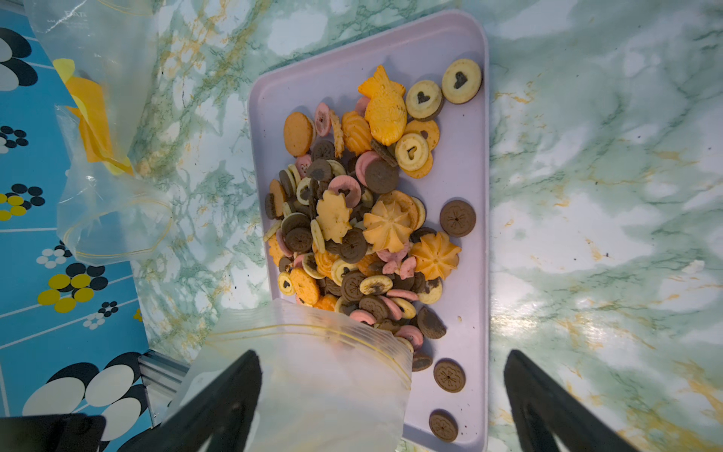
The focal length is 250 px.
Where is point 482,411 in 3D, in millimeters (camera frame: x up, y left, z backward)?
(-167, -100, -237)

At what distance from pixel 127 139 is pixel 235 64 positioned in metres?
0.219

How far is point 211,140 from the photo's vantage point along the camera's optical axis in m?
0.360

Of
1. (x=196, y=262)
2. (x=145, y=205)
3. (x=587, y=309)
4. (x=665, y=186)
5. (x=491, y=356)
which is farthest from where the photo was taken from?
(x=145, y=205)

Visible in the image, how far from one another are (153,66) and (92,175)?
178mm

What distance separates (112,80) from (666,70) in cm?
59.8

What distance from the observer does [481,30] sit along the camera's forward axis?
189 millimetres

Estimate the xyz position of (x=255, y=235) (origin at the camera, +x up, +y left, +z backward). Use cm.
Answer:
(-1.7, 16.4, -34.5)

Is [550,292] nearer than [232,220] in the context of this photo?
Yes

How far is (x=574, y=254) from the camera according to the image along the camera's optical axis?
193 mm

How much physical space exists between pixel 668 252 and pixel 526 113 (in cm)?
12.9

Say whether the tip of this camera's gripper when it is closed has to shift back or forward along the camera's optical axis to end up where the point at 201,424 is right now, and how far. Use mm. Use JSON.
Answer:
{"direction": "back", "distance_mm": 23}

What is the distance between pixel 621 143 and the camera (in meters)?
0.173

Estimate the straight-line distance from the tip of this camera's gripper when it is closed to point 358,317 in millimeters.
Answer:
163

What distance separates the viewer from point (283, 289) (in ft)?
1.057

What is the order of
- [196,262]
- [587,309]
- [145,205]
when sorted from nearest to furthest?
[587,309]
[196,262]
[145,205]

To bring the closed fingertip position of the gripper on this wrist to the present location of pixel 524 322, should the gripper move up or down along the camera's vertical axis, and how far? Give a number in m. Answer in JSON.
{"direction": "down", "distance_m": 0.029}

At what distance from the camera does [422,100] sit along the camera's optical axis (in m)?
0.212

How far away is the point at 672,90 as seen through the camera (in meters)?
0.159

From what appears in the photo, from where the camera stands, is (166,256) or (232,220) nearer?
(232,220)

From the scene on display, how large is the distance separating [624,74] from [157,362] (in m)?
0.862

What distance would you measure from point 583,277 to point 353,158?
8.47 inches

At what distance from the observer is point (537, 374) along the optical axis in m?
0.077

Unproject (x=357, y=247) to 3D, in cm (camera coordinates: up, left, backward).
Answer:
(-2.2, 1.5, -22.5)

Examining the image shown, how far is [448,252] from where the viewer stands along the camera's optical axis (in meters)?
0.221

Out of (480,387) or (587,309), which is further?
(480,387)

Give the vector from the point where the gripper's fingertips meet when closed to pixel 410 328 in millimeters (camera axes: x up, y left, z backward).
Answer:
(-48, -34, -154)
